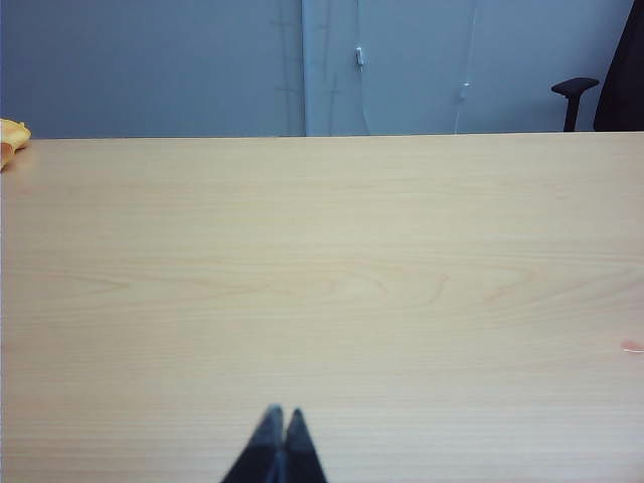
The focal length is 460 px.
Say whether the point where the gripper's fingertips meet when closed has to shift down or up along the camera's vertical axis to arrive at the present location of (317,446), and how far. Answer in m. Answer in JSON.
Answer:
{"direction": "down", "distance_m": 0.075}

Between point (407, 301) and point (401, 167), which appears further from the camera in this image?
point (401, 167)

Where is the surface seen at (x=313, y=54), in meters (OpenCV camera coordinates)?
(-0.068, -0.743, 1.811)

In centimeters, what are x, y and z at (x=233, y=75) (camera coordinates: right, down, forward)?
(-39.1, -67.6, 185.6)

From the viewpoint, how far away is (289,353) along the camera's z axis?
1.037ft

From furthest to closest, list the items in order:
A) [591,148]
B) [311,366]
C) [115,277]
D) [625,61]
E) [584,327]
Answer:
[625,61] → [591,148] → [115,277] → [584,327] → [311,366]

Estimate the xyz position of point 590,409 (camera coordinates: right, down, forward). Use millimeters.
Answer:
(154, 99, 273)

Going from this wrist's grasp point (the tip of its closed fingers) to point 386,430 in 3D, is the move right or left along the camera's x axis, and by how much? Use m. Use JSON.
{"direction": "right", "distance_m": 0.041}

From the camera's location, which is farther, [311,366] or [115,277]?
[115,277]

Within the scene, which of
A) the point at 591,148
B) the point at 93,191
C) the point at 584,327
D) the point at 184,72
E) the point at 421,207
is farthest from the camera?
the point at 184,72

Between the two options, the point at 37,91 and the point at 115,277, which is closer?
the point at 115,277

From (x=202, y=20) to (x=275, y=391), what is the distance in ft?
5.906

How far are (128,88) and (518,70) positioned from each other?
158.1cm

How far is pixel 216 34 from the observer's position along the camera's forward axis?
177.9cm

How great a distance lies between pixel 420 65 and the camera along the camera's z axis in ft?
5.999

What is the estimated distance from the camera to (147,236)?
459 millimetres

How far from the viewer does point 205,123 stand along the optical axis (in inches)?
76.95

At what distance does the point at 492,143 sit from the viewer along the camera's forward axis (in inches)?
27.07

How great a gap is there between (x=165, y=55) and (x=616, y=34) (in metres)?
1.778

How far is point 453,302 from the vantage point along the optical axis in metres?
0.361

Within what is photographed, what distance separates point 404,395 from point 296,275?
0.501 ft

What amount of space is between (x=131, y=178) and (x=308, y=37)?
4.590 feet

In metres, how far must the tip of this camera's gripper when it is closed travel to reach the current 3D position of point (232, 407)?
0.200

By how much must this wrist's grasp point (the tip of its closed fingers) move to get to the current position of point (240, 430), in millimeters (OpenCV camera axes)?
(-42, 70, 170)

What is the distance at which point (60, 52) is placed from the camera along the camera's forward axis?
1794 millimetres

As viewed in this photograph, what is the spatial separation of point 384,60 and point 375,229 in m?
1.541

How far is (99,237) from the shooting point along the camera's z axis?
46.1cm
